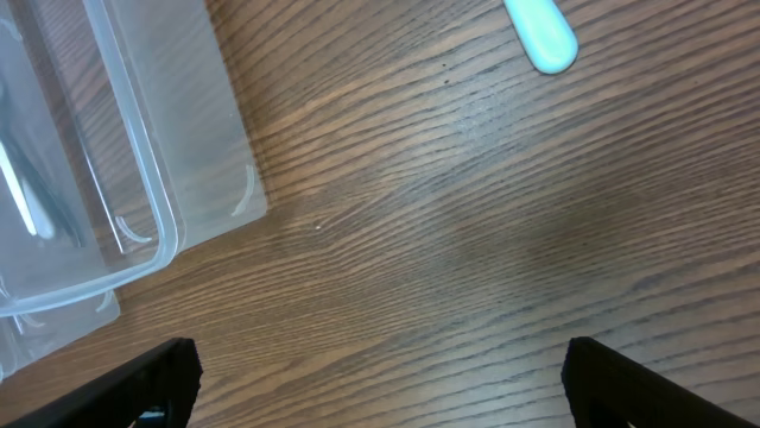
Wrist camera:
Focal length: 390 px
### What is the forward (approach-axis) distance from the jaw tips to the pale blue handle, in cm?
approx. 14.4 cm

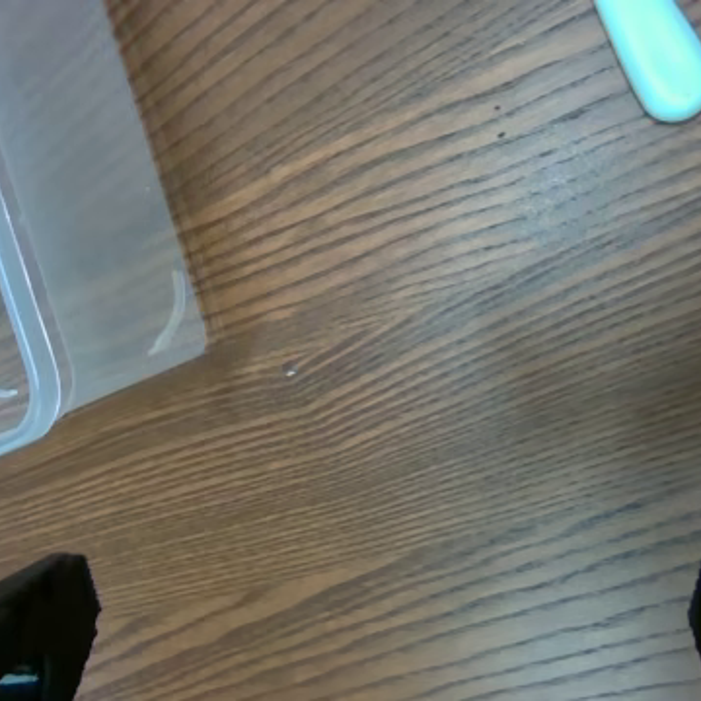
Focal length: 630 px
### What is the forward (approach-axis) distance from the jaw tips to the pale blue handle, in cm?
approx. 14.3 cm

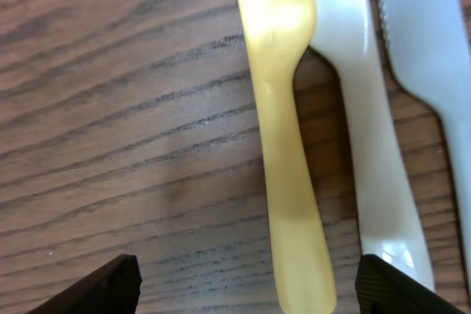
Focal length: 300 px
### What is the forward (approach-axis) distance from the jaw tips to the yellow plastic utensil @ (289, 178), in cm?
approx. 2.3 cm

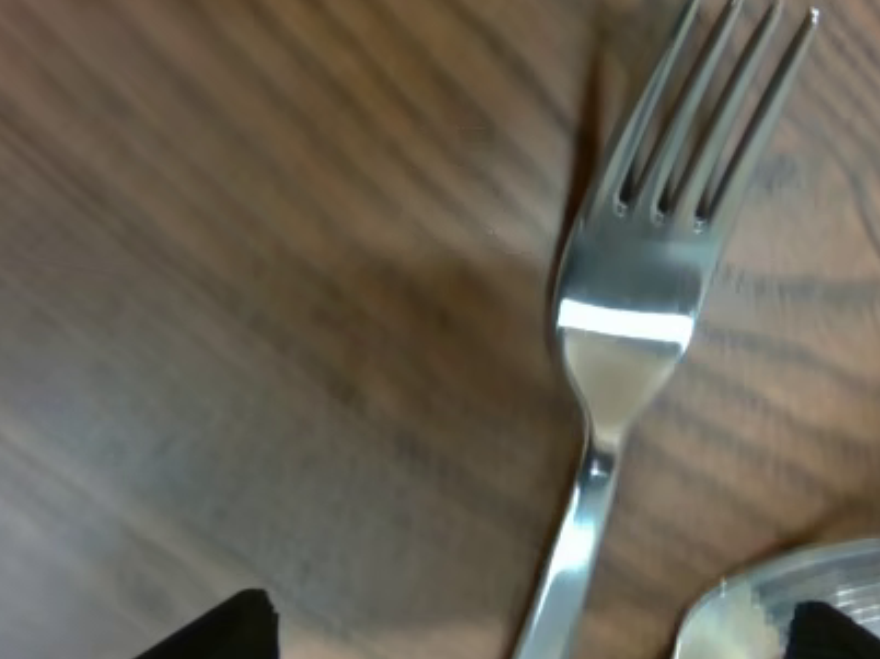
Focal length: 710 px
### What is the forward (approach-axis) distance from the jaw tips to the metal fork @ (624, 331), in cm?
approx. 4.7 cm

